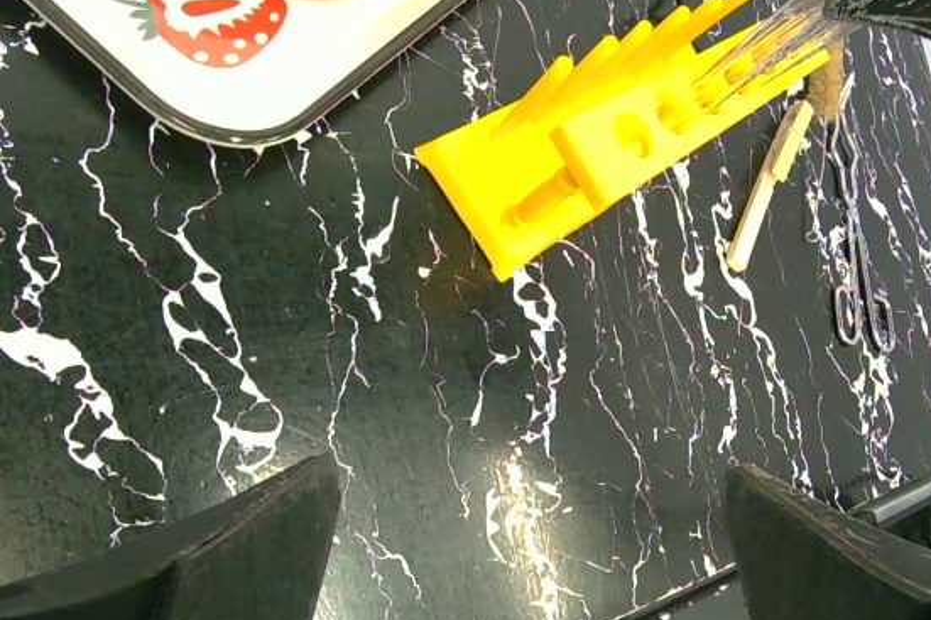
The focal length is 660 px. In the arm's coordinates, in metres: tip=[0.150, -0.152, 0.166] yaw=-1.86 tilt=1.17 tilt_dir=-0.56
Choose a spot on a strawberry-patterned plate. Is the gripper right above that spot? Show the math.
Strawberry-patterned plate: at (234, 63)
Going straight down, the gripper lands at: (333, 503)
Offset right in the picture ≈ -0.061 m
Offset up in the picture ≈ 0.186 m
Picture right, in the arm's axes = (cos(yaw), sin(yaw)) = (cos(-1.86), sin(-1.86)) = (-0.285, -0.958)
Picture up, in the arm's axes = (-sin(yaw), cos(yaw)) = (0.958, -0.285)
Move = offset right × picture right + offset up × picture up = -0.061 × (-0.285, -0.958) + 0.186 × (0.958, -0.285) = (0.196, 0.005) m
New position = tip + move = (0.150, -0.152) + (0.196, 0.005) = (0.346, -0.147) m
Length of the move = √(0.196² + 0.005²) = 0.196 m
Lined up (within 0.02 m)? 0.196 ≥ 0.02, so no
